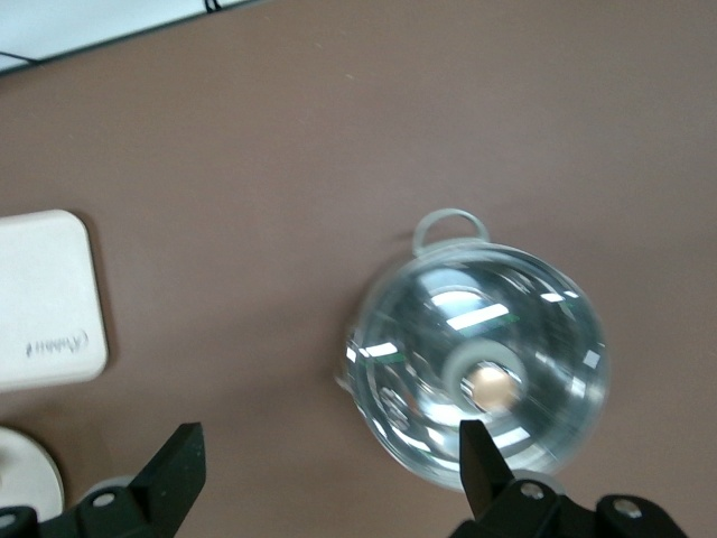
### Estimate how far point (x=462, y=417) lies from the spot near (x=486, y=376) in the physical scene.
0.146 metres

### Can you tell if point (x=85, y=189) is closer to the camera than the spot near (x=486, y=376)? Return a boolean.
False

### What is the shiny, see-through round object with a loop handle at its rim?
A glass pot or its lid

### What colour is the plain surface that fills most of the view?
Brown

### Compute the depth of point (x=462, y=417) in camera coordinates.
0.503 metres

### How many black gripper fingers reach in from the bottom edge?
There are two black gripper fingers.

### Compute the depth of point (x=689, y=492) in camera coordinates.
0.549 metres

